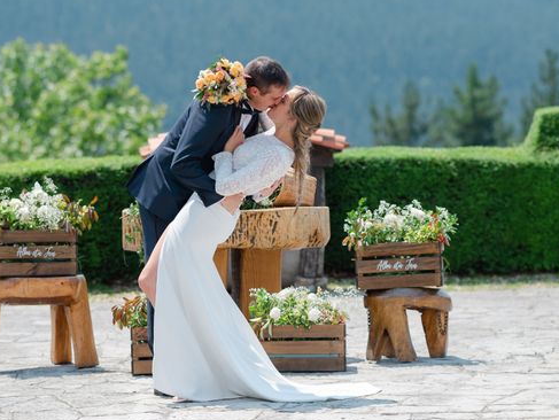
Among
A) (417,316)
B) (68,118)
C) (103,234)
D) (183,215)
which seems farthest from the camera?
(68,118)

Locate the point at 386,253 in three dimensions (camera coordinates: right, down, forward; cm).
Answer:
(81, 33, 1464)

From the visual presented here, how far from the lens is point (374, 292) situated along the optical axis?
1468cm

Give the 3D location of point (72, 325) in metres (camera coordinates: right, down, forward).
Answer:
(-1.52, 0.85, 14.27)

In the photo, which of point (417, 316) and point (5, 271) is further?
point (417, 316)

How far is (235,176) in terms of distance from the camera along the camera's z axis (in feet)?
37.7

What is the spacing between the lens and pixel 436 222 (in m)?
14.8

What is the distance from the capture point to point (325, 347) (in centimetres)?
1374

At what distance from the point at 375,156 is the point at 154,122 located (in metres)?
45.8

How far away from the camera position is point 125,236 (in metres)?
14.6

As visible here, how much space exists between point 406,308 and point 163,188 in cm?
315

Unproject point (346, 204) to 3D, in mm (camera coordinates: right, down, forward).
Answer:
(922, -72, 26793)

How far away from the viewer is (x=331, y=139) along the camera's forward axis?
2553 centimetres

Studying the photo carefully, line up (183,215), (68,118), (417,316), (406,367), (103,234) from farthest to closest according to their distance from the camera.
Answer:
(68,118) → (103,234) → (417,316) → (406,367) → (183,215)

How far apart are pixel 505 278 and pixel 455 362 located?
13.0 meters

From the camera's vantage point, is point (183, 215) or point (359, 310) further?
point (359, 310)

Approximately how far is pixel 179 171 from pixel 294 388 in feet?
4.86

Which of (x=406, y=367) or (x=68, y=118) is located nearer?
(x=406, y=367)

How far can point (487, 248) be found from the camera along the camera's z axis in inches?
1075

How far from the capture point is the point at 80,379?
13389 millimetres

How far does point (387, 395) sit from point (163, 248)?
1.63m

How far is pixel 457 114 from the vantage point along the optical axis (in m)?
78.1

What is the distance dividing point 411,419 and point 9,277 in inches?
176
